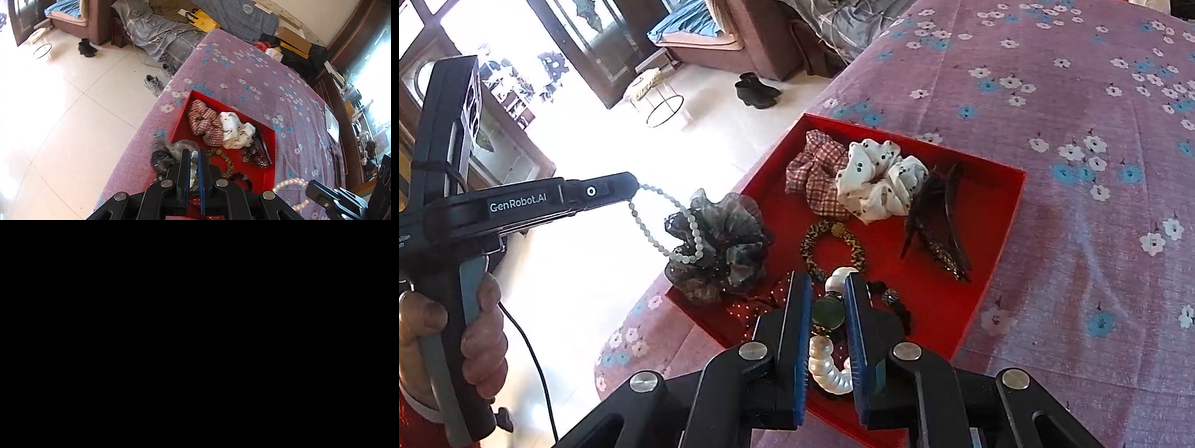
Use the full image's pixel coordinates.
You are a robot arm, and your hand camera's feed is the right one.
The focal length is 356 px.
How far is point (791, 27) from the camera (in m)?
1.780
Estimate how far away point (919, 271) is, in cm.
27.0
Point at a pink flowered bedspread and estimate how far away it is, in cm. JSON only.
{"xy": [1089, 114], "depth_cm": 30.5}
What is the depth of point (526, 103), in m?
2.588
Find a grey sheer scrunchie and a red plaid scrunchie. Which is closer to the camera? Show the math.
Grey sheer scrunchie: pixel (720, 247), depth ≈ 28.1 cm
Red plaid scrunchie: pixel (809, 172), depth ≈ 32.8 cm
Comparison: 28.1 < 32.8
Closer to the camera: grey sheer scrunchie
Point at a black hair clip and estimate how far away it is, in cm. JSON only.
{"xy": [936, 218], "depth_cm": 26.4}
